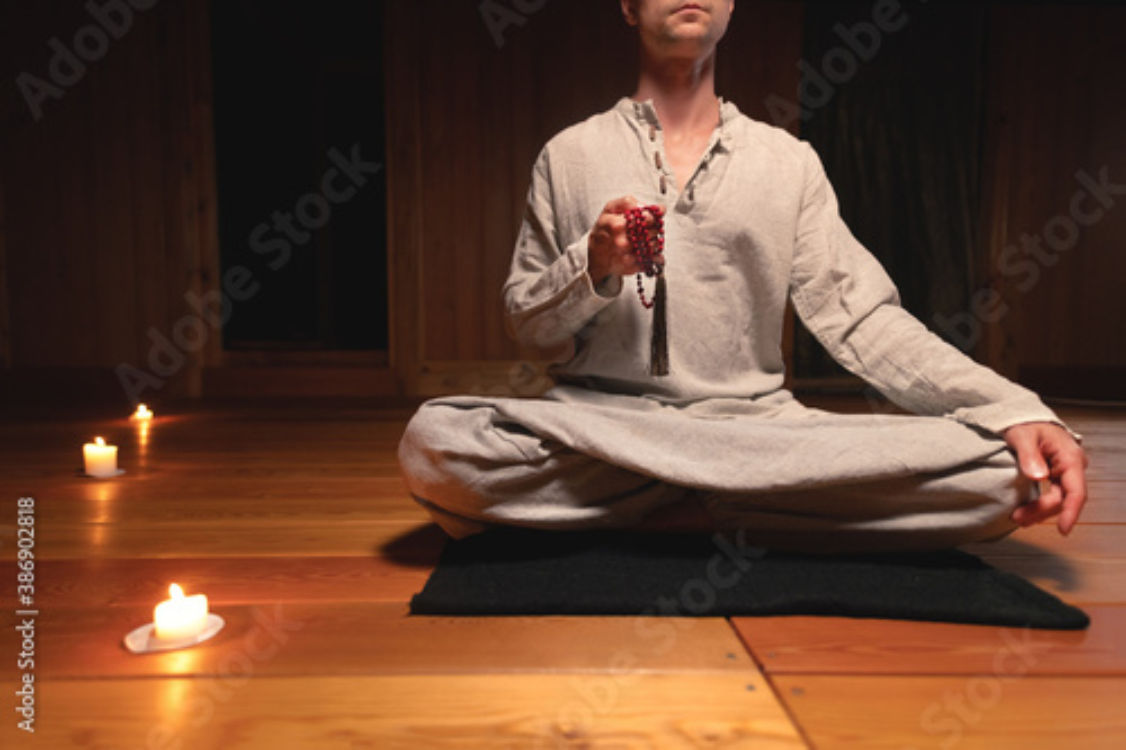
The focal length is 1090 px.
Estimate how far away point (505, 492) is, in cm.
145.7
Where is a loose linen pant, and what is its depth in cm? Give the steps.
Pixel: (710, 469)
Edges: (399, 451), (1030, 487)
Apparent span = √((1030 − 399)² + (487 − 451)²) = 632 px
Actual span ≈ 82.5 cm
Distance from the camera = focal length × actual span / apparent span = 1090 × 82.5 / 632 = 142.3 cm
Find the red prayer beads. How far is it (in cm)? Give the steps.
Pixel: (647, 244)
Edges: (645, 206), (647, 309)
Apparent span = √((647 − 645)² + (309 − 206)²) = 103 px
Actual span ≈ 13.1 cm
Distance from the camera = focal length × actual span / apparent span = 1090 × 13.1 / 103 = 138.6 cm
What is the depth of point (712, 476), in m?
1.386
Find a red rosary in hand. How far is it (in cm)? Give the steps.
Pixel: (647, 257)
Edges: (642, 206), (663, 375)
Apparent span = √((663 − 642)² + (375 − 206)²) = 170 px
Actual span ≈ 21.6 cm
Distance from the camera = focal length × actual span / apparent span = 1090 × 21.6 / 170 = 138.5 cm
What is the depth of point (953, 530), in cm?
140.5
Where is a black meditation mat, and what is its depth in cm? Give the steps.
Pixel: (721, 584)
Edges: (438, 570), (1086, 618)
Apparent span = √((1086 − 438)² + (618 − 570)²) = 650 px
Actual span ≈ 81.9 cm
Distance from the camera = focal length × actual span / apparent span = 1090 × 81.9 / 650 = 137.3 cm
